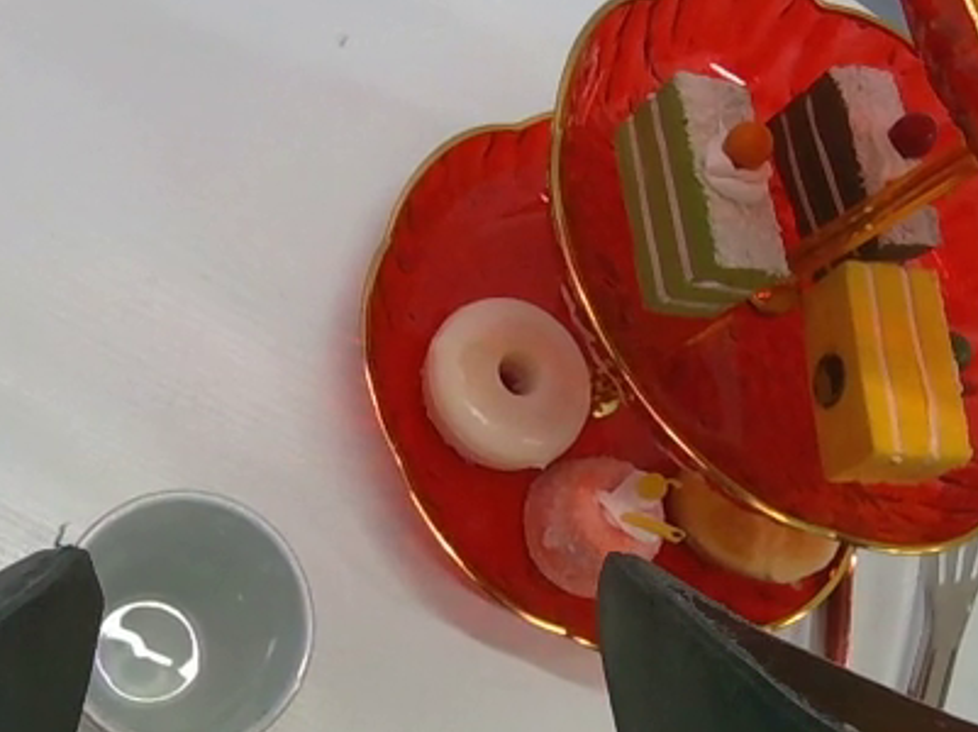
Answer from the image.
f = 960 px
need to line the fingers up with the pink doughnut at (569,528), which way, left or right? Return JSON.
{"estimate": "right"}
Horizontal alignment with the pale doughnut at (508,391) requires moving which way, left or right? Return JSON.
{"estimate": "right"}
